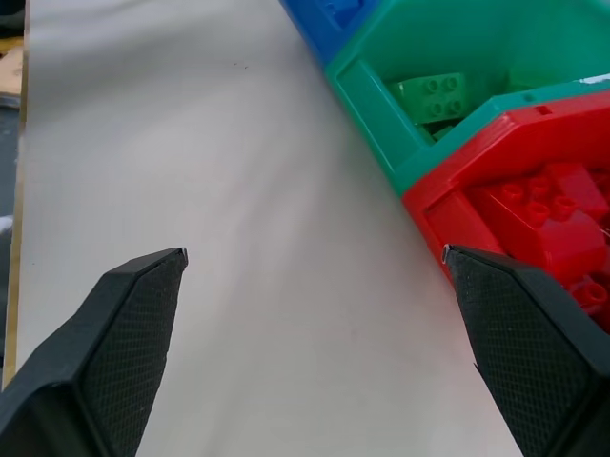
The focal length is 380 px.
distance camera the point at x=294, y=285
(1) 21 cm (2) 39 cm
1
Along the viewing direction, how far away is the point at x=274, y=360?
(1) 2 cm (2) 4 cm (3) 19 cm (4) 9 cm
3
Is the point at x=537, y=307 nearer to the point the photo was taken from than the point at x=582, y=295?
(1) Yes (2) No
1
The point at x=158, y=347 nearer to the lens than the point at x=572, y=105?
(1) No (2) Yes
2
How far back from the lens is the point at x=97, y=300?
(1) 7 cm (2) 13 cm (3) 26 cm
1
